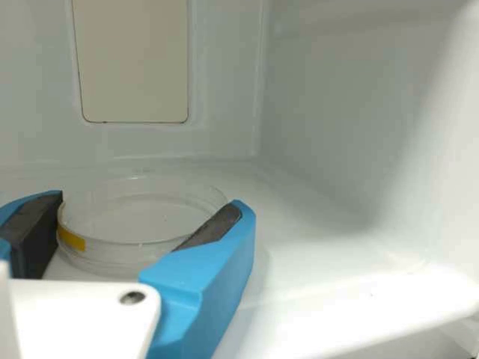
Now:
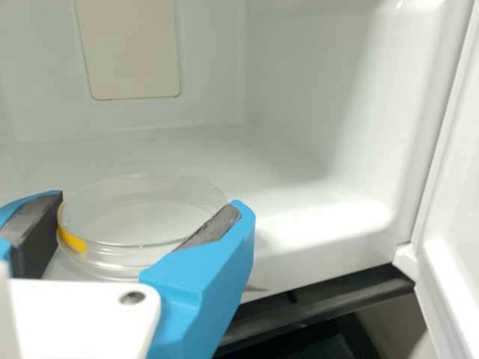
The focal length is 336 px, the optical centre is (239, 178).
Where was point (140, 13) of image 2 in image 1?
out of view
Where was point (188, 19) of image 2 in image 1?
out of view
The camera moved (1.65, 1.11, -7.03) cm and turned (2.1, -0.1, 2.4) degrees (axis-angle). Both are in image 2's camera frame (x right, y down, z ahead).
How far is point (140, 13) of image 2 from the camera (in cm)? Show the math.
Match in image 1: out of view, so can't triangulate
Depth by eye ≈ 36.1 cm
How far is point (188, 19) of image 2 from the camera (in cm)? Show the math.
Match in image 1: out of view, so can't triangulate
Depth by eye ≈ 37.7 cm
